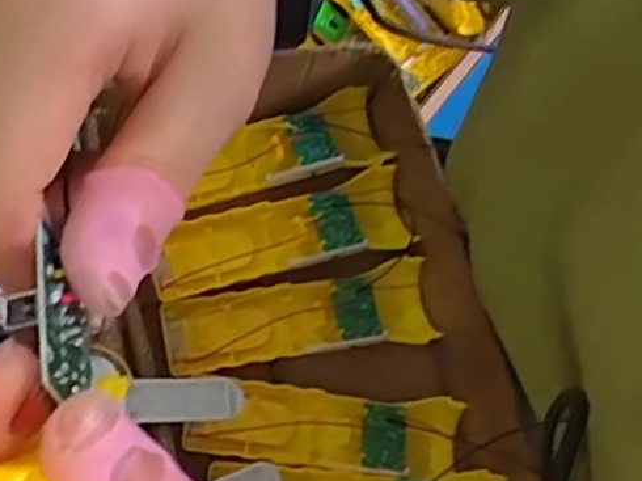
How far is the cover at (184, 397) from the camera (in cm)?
38.5
